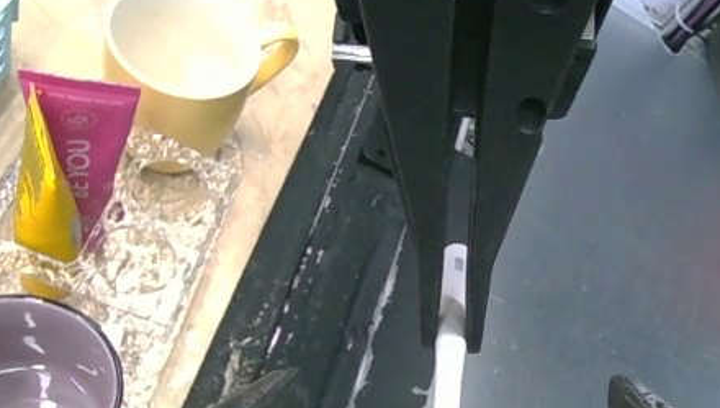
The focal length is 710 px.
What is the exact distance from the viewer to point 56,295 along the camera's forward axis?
0.37 m

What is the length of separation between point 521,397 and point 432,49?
0.40 m

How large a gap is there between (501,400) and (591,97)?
1.126 feet

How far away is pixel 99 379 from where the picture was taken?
14.39 inches

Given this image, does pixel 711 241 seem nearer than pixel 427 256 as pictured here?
No

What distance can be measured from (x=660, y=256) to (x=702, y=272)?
5.4cm

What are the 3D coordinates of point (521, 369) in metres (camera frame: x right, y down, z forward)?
(0.121, 0.124, 0.512)

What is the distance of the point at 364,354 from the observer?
47.9 cm

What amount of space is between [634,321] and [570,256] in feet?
0.26

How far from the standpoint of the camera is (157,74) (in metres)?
0.46

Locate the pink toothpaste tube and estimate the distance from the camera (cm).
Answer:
(82, 118), 34.7 cm

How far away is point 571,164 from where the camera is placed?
635 mm

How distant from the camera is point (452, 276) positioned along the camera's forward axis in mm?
203

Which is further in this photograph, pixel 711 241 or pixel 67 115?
pixel 711 241

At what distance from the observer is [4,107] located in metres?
0.49

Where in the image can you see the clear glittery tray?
(172, 225)

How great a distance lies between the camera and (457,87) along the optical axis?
176 millimetres

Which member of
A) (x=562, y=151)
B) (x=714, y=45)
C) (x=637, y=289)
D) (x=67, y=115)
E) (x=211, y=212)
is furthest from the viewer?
(x=714, y=45)

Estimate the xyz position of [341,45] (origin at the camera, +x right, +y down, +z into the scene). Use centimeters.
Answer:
(-0.5, -4.8, 22.7)
